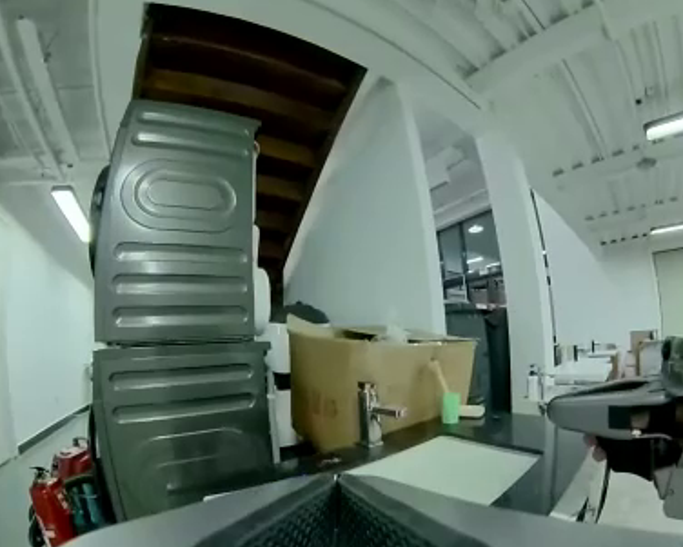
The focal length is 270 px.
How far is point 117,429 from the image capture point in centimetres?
52.7

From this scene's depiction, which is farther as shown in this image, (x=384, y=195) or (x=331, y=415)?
(x=384, y=195)

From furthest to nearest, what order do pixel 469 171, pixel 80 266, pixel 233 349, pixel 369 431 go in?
pixel 469 171
pixel 80 266
pixel 233 349
pixel 369 431

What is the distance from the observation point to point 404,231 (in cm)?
146.0

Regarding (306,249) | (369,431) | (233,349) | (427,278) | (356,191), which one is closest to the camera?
(369,431)

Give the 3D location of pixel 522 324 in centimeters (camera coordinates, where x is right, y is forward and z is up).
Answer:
(119.3, 161.2, -28.7)

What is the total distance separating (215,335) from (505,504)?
81.1 centimetres

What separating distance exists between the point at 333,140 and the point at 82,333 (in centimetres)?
423.8

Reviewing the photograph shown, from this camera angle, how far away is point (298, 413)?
1010 mm

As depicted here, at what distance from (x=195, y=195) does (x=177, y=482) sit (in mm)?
888

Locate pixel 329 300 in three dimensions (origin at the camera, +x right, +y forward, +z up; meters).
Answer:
(-0.086, 2.009, -0.198)

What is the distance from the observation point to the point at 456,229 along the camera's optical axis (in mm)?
5657

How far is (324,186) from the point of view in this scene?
218.0 centimetres

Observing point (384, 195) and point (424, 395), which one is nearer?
point (424, 395)

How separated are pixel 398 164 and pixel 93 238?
4.743 ft

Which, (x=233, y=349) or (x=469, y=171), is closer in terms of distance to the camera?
(x=233, y=349)

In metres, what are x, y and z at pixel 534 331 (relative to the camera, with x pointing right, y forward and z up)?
(1.241, 1.532, -0.318)

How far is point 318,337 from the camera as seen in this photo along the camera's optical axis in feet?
2.96

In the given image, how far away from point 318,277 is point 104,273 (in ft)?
5.29

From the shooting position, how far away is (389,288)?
150.3cm

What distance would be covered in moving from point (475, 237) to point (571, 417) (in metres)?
5.81

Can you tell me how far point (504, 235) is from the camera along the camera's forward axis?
1813mm

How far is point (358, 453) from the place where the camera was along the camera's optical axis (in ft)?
1.90
